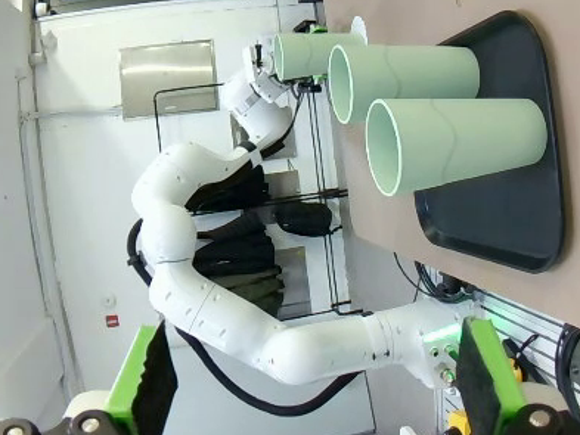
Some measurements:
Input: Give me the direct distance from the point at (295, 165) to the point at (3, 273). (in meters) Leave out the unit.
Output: 2.36
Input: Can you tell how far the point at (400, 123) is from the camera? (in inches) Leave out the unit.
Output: 17
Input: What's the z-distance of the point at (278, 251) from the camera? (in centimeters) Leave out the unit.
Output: 437
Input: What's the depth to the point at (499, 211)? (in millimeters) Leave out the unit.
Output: 574
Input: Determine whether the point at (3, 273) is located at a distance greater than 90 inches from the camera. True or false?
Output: True
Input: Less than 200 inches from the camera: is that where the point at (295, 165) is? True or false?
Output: True
